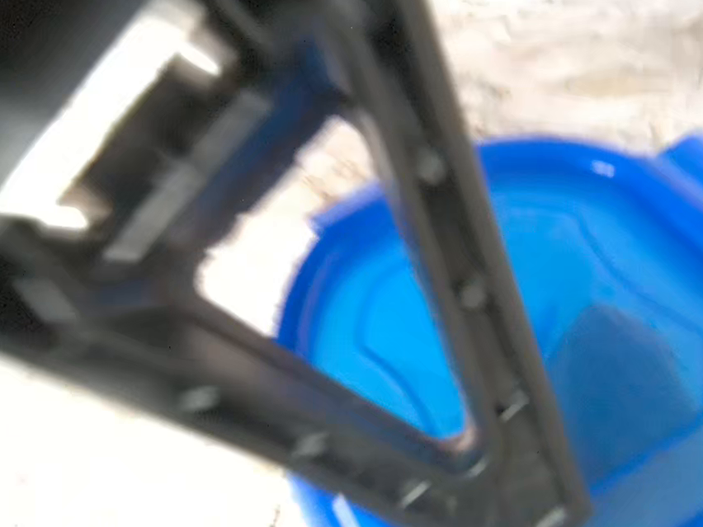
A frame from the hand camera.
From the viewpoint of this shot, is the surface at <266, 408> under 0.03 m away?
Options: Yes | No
No

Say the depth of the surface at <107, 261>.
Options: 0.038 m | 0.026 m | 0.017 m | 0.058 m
0.058 m

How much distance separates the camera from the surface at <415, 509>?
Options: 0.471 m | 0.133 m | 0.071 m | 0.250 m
0.071 m

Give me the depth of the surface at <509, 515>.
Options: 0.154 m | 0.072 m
0.072 m

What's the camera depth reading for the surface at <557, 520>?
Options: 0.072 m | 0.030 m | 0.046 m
0.072 m

